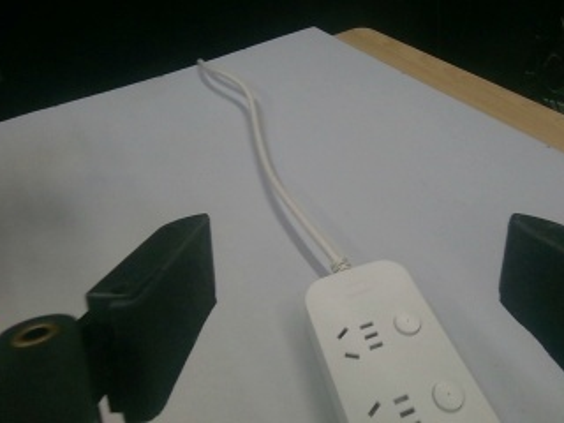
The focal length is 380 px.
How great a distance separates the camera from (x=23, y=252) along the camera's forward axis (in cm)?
31.6

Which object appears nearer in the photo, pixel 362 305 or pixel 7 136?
pixel 362 305

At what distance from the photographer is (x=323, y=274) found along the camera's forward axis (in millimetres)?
274

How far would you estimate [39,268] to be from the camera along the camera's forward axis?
11.94 inches

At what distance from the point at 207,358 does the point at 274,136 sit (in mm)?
234

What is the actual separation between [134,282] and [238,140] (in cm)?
34.2

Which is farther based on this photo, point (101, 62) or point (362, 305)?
point (101, 62)

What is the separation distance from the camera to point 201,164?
0.376 meters

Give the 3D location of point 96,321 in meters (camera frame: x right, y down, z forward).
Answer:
(-0.030, 0.018, 0.064)

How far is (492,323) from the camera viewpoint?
0.766 feet

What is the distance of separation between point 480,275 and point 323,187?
146mm

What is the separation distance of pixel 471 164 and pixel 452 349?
208mm

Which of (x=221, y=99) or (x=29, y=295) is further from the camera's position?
(x=221, y=99)

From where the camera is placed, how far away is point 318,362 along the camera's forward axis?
23.1cm

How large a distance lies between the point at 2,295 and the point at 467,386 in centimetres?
31.0

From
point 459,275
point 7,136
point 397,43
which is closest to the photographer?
point 459,275

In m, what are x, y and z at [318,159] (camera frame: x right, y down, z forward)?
(0.035, -0.050, 0.367)

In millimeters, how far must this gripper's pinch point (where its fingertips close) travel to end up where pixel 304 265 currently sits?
173

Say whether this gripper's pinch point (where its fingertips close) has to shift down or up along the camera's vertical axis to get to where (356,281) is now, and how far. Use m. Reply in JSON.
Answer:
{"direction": "down", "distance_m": 0.036}

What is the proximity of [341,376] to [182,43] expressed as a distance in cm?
49.6

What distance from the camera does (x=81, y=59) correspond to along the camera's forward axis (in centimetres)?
49.6

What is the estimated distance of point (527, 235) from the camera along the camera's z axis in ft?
0.271

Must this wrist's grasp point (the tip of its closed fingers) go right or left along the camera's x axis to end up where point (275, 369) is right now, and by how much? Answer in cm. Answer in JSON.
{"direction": "left", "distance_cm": 2.2}

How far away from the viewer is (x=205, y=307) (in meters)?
0.091

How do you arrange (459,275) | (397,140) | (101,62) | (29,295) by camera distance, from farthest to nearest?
(101,62)
(397,140)
(29,295)
(459,275)

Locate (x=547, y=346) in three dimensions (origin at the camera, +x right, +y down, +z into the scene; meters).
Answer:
(0.058, 0.030, 0.079)

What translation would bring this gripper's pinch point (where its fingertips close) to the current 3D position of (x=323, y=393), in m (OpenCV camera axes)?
(0.005, 0.098, 0.106)
